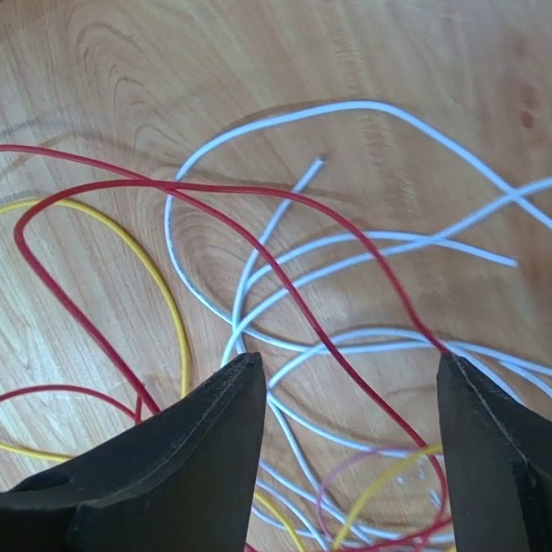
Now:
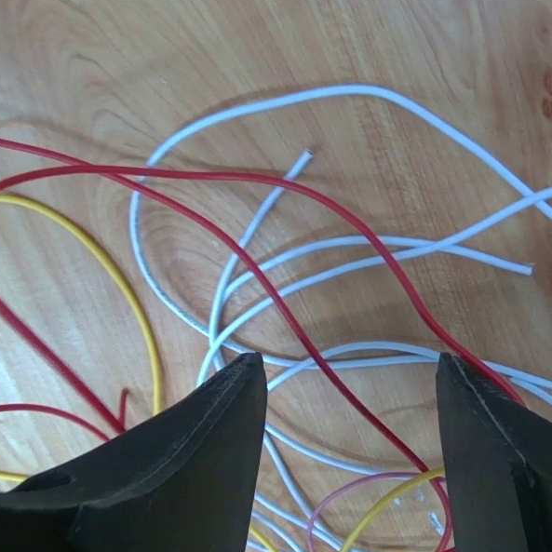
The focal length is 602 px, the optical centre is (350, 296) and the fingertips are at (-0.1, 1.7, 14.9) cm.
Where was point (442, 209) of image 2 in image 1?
[436, 208]
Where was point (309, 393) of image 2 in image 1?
[320, 376]
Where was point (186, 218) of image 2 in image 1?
[214, 218]
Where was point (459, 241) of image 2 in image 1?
[450, 235]
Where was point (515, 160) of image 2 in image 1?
[499, 165]
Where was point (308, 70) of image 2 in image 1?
[320, 88]
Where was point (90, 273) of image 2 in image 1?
[129, 268]
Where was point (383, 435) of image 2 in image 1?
[388, 415]
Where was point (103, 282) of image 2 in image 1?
[140, 276]
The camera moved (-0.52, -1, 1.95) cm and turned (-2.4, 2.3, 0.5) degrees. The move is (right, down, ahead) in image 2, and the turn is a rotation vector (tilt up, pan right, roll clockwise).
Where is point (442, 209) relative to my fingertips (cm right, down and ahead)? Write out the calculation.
Same point in image 1: (436, 208)
Lens distortion: small
Corrected for the turn = (436, 208) rotated by (2.4, -2.3, -0.5) degrees = (411, 182)
Disparity in x = 411 - 442 = -31 px
Pixels from centre = 411 - 350 = 61 px
Depth = (focal length × move right - pixels from centre × move ahead) / disparity = (602 × (-0.52) - 61 × 1.95) / (-31) = (-313.04 - 118.95) / (-31) = -431.99 / (-31) = 13.9 cm
Right of the camera = (x - centre x) × depth / focal length = (442 - 350) × 13.9 / 602 = 2.1 cm
Down from the camera = (y - centre y) × depth / focal length = (209 - 296) × 13.9 / 602 = -2.0 cm
From the fingertips = (right, down, depth) - fingertips = (2.1, -2.0, 13.9) - (-0.1, 1.7, 14.9) = (2.2, -3.7, -1.0) cm
Would the fingertips close on that exact spot? no
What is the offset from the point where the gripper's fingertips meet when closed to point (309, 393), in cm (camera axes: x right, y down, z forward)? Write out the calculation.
Same point in image 1: (320, 376)
Lens distortion: small
Corrected for the turn = (320, 376) rotated by (2.4, -2.3, -0.5) degrees = (296, 351)
Disparity in y = 351 - 393 = -42 px
Pixels from centre = 351 - 296 = 55 px
Depth = (focal length × move down - pixels from centre × move ahead) / disparity = (602 × (-1) - 55 × 1.95) / (-42) = (-602 - 107.25) / (-42) = -709.25 / (-42) = 16.9 cm
Right of the camera = (x - centre x) × depth / focal length = (309 - 350) × 16.9 / 602 = -1.2 cm
Down from the camera = (y - centre y) × depth / focal length = (393 - 296) × 16.9 / 602 = 2.7 cm
From the fingertips = (right, down, depth) - fingertips = (-1.2, 2.7, 16.9) - (-0.1, 1.7, 14.9) = (-1.1, 1.0, 2.0) cm
Would the fingertips close on that exact spot? no
